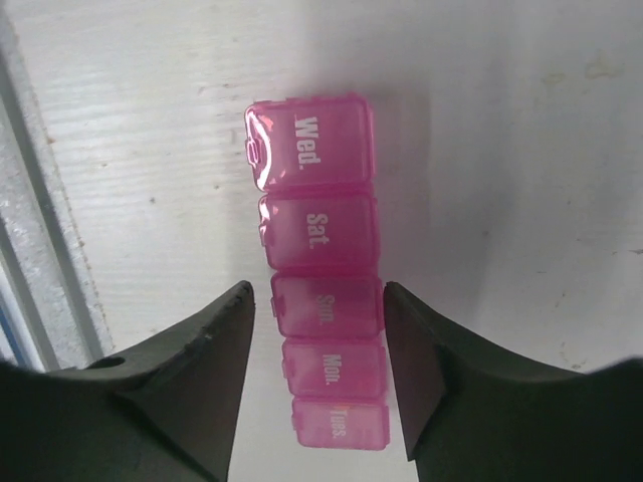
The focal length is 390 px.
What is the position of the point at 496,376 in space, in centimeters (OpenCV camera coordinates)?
(2.7, 2.1, 6.1)

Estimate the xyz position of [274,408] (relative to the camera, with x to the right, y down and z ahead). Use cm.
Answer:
(-2.4, 8.1, 19.3)

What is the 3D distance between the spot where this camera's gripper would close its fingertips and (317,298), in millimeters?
10

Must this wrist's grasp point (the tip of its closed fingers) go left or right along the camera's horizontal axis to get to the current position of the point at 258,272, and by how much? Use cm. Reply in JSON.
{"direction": "left", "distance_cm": 2.6}

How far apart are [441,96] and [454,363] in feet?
0.302

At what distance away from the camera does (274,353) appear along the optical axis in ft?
0.591

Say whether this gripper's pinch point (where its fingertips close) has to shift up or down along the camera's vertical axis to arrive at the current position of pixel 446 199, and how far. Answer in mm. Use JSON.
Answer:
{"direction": "up", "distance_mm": 34}

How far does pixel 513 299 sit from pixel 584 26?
0.312ft

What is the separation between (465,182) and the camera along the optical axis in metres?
0.140

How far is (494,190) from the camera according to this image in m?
0.139

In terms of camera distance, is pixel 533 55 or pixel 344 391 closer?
pixel 533 55

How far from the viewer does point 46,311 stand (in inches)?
7.72

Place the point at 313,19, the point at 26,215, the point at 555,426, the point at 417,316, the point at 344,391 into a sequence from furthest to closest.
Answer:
1. the point at 26,215
2. the point at 344,391
3. the point at 313,19
4. the point at 417,316
5. the point at 555,426

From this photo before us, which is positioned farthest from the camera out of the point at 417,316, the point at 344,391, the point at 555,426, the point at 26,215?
the point at 26,215

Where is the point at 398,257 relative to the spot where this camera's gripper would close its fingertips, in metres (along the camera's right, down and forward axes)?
(0.031, -0.012, 0.004)

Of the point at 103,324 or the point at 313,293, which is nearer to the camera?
the point at 313,293

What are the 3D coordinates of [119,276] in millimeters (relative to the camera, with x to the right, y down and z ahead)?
(-93, 15, 177)

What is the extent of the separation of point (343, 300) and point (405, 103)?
7.1 centimetres

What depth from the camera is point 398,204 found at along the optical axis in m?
0.146

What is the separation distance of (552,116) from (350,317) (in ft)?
0.314

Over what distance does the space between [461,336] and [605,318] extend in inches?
3.85

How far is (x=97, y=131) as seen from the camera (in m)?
0.152

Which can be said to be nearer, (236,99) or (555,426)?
(555,426)

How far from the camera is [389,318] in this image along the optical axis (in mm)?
138

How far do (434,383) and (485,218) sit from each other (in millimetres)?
79

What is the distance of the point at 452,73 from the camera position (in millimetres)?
127

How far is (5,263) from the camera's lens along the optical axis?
18.9 cm
